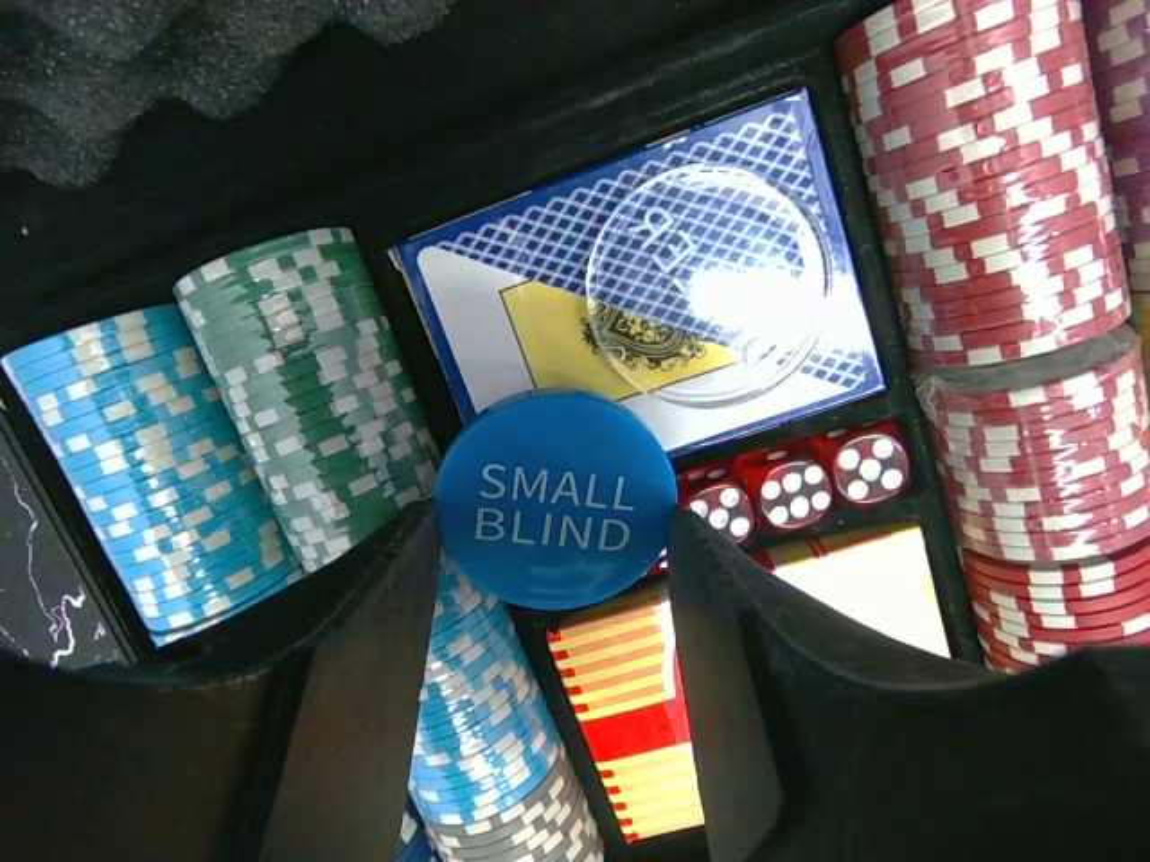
What's the actual width across the blue disc near x=557, y=492 in m? -> About 0.049 m
